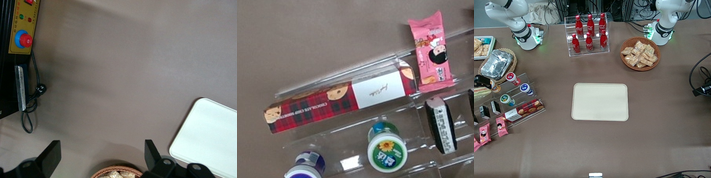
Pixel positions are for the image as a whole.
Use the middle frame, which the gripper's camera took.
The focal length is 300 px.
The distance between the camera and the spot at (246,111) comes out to twenty-three inches.
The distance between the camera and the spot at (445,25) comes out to twenty-two inches.
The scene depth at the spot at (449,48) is twenty-two inches.
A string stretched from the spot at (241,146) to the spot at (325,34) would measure eleven inches.
